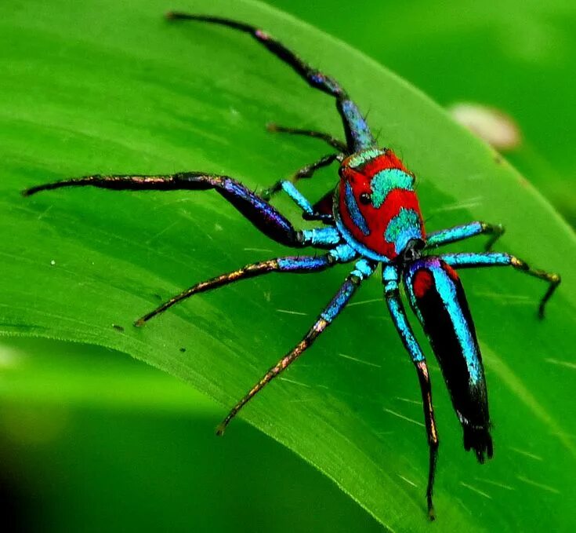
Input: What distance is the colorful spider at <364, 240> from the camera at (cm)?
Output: 2.2 centimeters
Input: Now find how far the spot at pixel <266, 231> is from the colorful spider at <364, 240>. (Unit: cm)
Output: 0.3 centimeters
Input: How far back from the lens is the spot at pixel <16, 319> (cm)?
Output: 1.8 centimeters
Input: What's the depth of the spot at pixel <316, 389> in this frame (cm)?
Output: 1.9 centimeters
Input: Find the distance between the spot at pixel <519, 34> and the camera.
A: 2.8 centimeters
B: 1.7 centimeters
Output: A
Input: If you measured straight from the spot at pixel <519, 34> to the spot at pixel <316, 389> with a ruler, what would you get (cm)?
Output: 1.5 centimeters
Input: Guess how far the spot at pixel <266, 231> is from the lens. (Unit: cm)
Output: 2.1 centimeters
